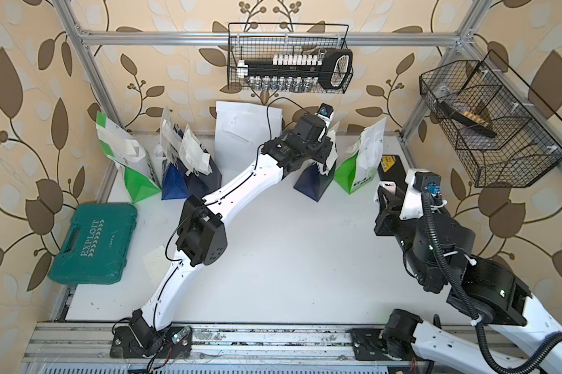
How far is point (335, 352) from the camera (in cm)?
74.0
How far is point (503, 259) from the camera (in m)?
0.797
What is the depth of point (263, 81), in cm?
88.6
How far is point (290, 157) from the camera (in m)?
0.639
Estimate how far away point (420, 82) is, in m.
0.880
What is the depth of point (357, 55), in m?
0.992
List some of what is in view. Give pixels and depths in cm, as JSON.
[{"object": "blue white Cheerful bag", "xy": [175, 184], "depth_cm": 100.8}, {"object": "aluminium frame", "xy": [459, 42], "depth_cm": 92.6}, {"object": "black socket set holder", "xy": [330, 68], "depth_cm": 84.7}, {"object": "dark tool in basket", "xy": [463, 112], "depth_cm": 76.1}, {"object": "green tool case", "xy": [96, 248], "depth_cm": 87.2}]
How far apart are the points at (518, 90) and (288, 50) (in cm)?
61.2
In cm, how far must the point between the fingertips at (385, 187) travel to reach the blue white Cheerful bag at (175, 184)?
65.5
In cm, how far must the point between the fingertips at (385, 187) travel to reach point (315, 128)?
19.3
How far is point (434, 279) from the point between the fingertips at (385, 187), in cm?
20.8
